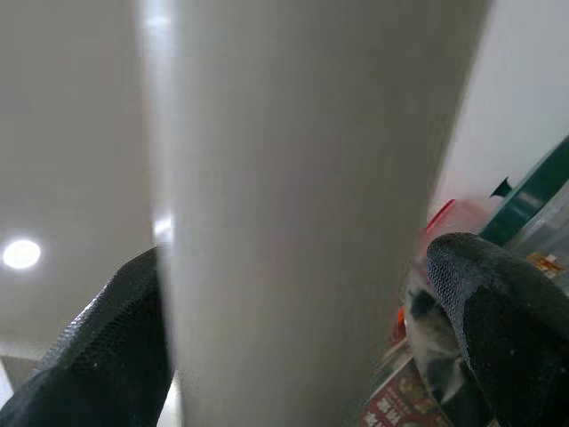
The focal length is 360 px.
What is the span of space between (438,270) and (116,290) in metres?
0.07

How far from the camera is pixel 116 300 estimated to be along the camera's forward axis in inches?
2.51

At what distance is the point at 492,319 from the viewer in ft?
0.23

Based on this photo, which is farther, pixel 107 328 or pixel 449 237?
pixel 449 237

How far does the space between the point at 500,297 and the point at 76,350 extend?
7.4 centimetres

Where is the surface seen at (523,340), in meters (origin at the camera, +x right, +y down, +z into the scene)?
(0.041, 0.022, 0.062)

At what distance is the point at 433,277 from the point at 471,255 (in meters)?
0.02

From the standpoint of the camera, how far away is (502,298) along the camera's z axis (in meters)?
0.07

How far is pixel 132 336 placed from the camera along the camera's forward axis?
6.4 centimetres

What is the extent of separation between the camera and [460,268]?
0.08m

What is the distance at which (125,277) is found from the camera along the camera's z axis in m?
0.07

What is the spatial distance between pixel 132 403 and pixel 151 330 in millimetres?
12

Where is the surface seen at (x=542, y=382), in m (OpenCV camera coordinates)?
(0.043, 0.029, 0.061)

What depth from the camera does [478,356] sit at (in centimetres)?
7.5

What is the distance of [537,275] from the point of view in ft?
0.22

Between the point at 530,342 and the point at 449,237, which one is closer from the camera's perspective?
the point at 530,342

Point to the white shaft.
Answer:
(302, 213)
